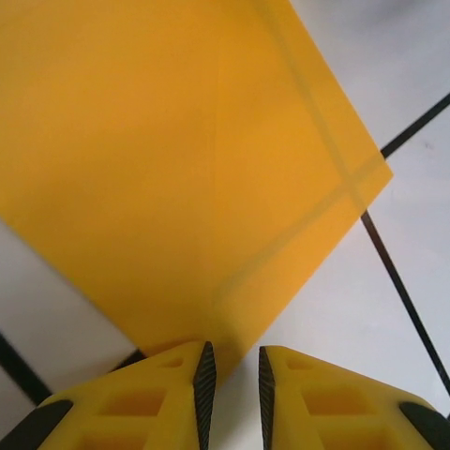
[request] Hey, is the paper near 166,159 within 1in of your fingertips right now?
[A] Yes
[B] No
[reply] B
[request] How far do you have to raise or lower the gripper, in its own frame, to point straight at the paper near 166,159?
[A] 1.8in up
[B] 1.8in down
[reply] A
